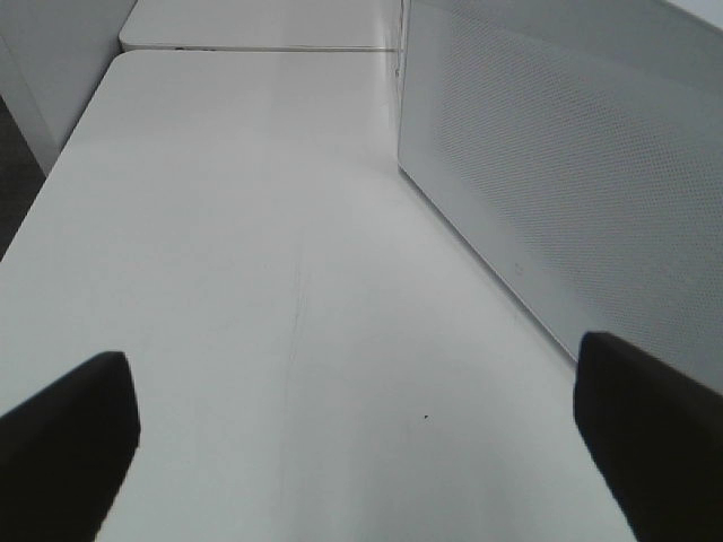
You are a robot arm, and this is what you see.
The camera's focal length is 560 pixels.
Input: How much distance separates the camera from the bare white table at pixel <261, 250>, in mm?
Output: Close to 483 millimeters.
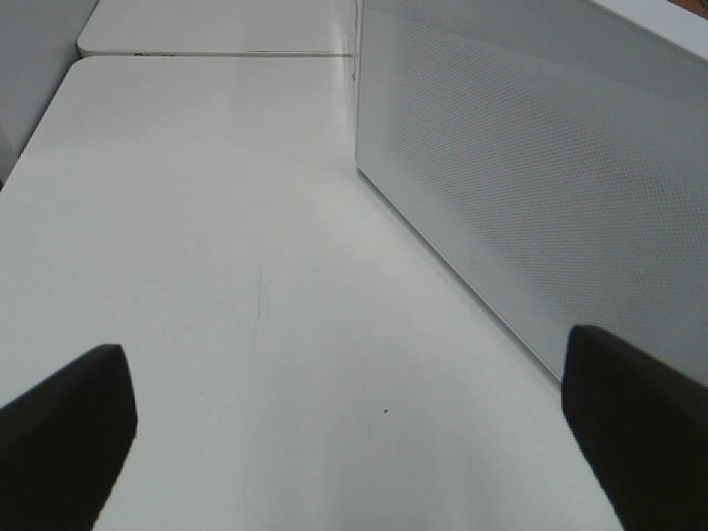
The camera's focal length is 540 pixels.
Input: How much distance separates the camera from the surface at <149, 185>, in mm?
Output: Close to 538 millimeters.
